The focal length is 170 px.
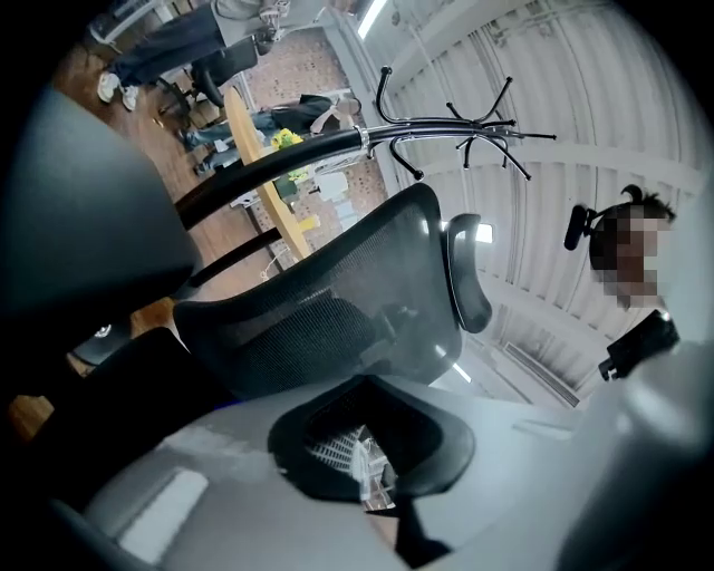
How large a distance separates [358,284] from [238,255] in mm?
797

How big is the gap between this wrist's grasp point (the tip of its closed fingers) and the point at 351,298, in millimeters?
162

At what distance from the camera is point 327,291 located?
0.241 m

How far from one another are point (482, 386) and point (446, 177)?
11.825 ft

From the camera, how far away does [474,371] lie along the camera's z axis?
8.572ft

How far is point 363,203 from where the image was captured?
2.350m

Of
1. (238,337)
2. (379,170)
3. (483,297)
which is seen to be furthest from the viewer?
(379,170)

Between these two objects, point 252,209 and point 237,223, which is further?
point 252,209

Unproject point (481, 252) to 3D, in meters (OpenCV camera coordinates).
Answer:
(1.625, -0.484, 1.955)

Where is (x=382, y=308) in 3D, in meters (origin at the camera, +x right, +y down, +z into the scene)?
(0.040, 0.036, 0.303)

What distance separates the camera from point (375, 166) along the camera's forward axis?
2232 millimetres

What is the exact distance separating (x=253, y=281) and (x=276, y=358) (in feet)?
5.487

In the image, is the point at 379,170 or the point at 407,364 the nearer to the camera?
the point at 407,364

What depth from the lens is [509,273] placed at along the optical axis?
5.471 ft

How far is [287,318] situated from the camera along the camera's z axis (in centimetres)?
21.7

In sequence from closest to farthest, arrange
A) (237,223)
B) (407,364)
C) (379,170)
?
(407,364) → (237,223) → (379,170)

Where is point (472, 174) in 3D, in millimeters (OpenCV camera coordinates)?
(1308, -1333, 1528)

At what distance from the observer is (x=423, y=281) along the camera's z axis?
35.0 cm

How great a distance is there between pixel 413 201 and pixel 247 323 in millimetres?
340

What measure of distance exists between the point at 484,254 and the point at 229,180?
254.6 centimetres

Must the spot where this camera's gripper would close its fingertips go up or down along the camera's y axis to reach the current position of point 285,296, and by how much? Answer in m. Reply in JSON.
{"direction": "up", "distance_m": 0.044}

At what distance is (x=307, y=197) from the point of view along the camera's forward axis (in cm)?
205.3

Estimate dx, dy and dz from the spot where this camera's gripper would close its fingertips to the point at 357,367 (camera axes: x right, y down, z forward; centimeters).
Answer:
(-1.3, 9.4, 18.7)

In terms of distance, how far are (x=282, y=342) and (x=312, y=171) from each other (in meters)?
0.952

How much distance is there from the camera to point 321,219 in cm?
222.2

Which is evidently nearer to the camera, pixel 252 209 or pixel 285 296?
pixel 285 296

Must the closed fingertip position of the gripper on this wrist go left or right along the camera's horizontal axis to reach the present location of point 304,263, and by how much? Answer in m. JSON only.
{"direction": "left", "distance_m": 0.081}
